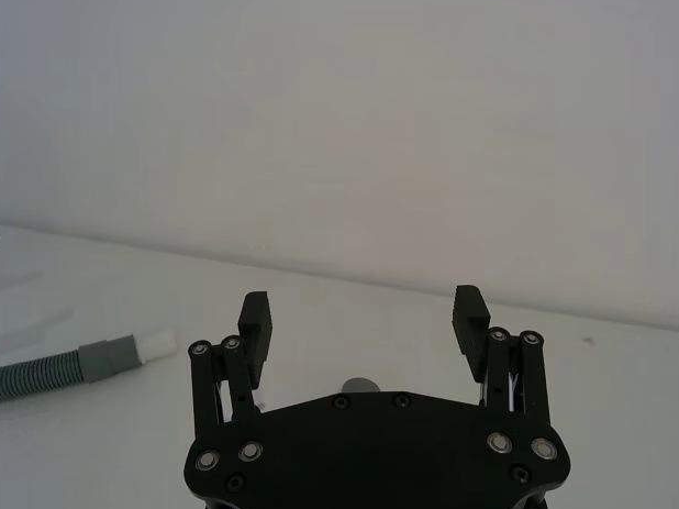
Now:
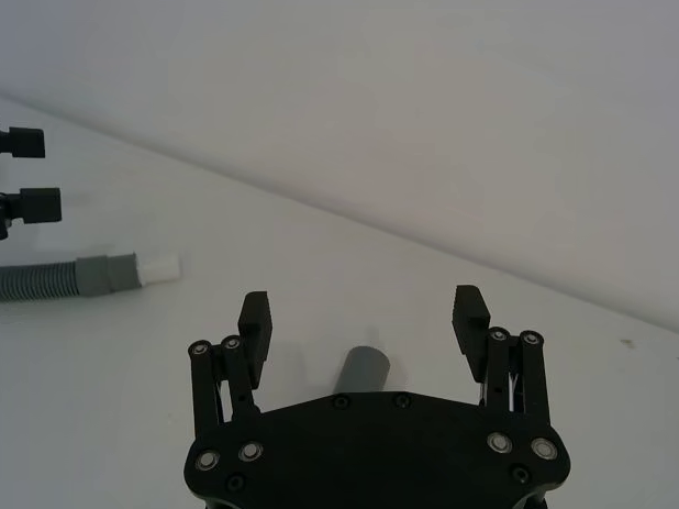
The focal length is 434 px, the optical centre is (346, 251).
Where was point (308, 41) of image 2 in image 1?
[265, 131]
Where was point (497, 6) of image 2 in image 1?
[414, 85]
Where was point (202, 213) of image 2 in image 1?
[189, 292]
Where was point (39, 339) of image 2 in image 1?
[49, 426]
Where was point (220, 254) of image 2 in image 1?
[210, 325]
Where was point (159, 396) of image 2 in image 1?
[173, 459]
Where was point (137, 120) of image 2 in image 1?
[116, 220]
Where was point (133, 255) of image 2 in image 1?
[131, 336]
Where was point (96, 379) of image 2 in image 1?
[110, 454]
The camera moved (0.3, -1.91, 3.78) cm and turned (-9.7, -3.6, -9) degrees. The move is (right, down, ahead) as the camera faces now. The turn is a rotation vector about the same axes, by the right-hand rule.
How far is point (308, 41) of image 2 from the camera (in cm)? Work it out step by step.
In image 1: (265, 131)
Lens distortion: small
Corrected for the turn = (265, 131) rotated by (9.7, 3.6, 9) degrees = (315, 39)
Disparity in x = 315 - 308 = 7 px, too small to triangulate
Estimated depth ≈ 33.0 cm
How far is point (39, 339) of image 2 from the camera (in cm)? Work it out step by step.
In image 1: (49, 426)
Lens distortion: small
Corrected for the turn = (49, 426) rotated by (9.7, 3.6, 9) degrees = (83, 299)
Disparity in x = 83 - 39 = 44 px
Pixels from centre = 83 - 346 = -263 px
Depth = (focal length * move right - pixels from centre * move ahead) / disparity = (434 * 0.3 - (-263) * 3.78) / 44 = (130.2 - (-994.14)) / 44 = 1124.34 / 44 = 25.6 cm
